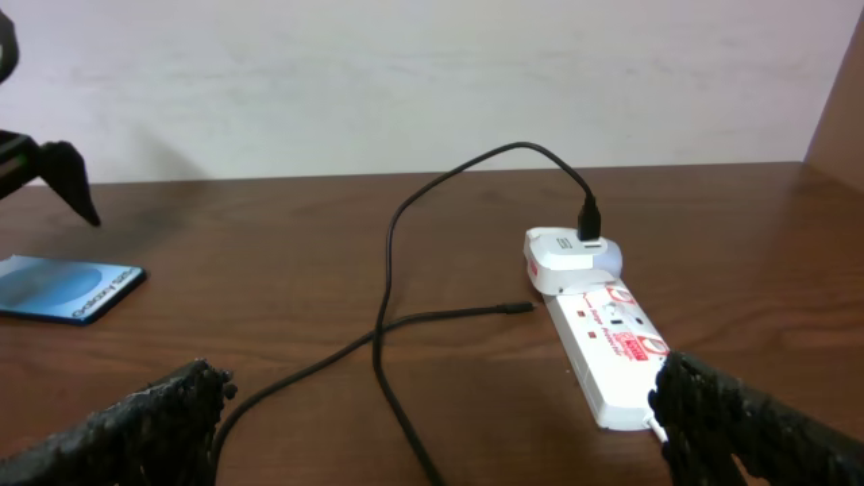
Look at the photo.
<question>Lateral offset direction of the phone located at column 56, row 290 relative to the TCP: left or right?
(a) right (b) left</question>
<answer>(b)</answer>
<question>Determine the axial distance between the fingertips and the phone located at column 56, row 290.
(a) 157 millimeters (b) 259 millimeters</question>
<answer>(b)</answer>
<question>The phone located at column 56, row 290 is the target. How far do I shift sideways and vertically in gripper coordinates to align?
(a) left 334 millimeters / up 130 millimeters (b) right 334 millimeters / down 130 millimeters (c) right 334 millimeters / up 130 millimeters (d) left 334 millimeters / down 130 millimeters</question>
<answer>(d)</answer>
